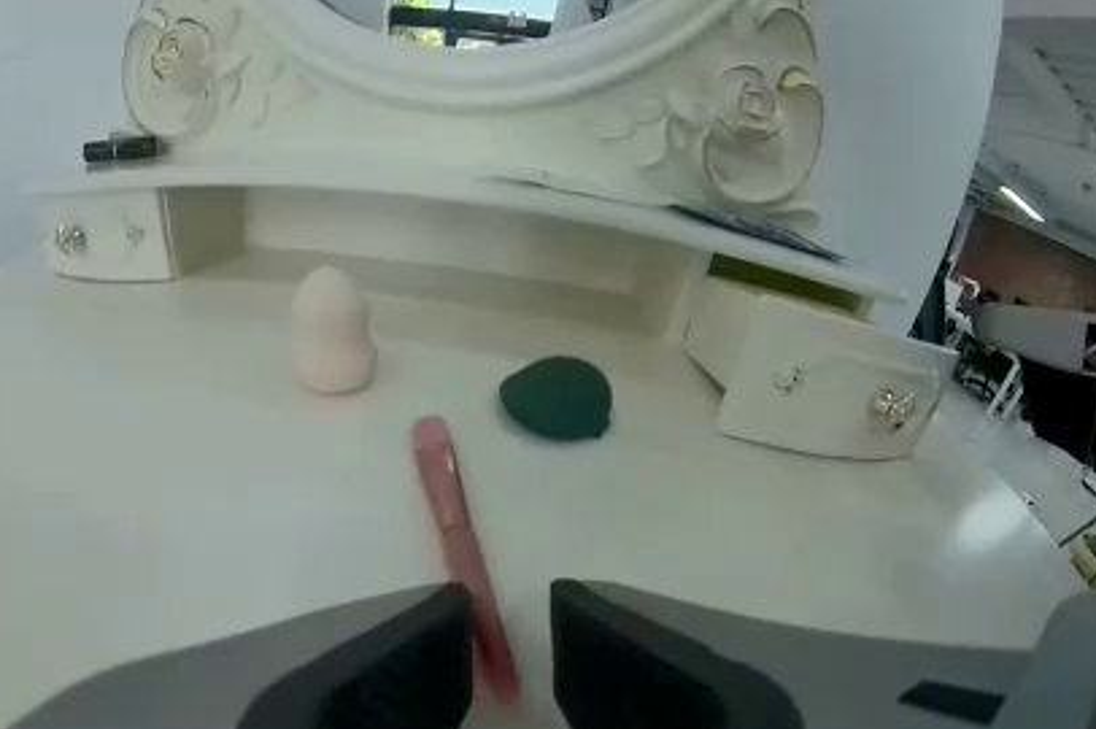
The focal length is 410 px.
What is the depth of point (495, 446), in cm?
17.1
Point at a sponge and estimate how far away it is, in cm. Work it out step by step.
Pixel: (336, 336)
Edge pixels: (327, 265), (337, 394)
Apparent size = √((337 − 327)² + (394 − 265)²) = 129 px
True size ≈ 5.9 cm
Distance from the camera = focal length × true size / apparent size = 410 × 5.9 / 129 = 18.8 cm
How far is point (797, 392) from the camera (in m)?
0.178
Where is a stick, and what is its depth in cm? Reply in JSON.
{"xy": [457, 541], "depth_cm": 12.4}
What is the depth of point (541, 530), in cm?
13.7
